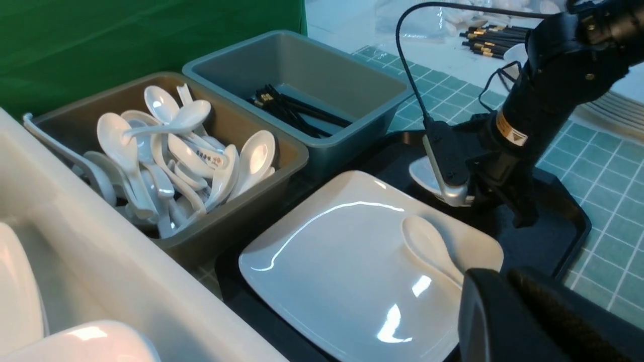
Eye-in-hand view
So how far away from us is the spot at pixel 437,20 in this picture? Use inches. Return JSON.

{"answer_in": 42.0}

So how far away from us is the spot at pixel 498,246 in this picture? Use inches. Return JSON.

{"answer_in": 20.7}

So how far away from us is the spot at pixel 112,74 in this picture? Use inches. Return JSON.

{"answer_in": 24.9}

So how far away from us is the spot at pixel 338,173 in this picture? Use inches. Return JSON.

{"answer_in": 25.6}

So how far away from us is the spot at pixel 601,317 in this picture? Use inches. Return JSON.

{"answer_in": 3.4}

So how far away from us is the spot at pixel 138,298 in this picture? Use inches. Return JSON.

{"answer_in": 15.0}

